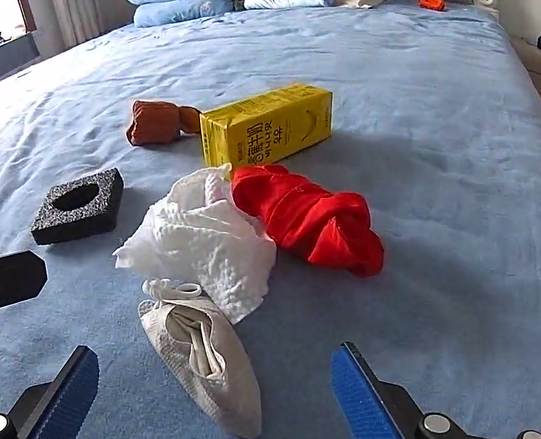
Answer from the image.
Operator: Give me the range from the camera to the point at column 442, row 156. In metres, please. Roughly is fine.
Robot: 0.31 metres
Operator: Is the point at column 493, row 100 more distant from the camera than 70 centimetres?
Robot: no
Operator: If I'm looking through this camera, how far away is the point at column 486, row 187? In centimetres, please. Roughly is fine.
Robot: 27 centimetres
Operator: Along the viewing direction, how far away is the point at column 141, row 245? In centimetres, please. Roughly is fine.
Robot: 18 centimetres
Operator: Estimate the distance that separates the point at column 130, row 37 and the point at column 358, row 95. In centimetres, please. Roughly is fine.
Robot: 139 centimetres
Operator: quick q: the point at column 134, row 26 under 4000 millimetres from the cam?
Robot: yes
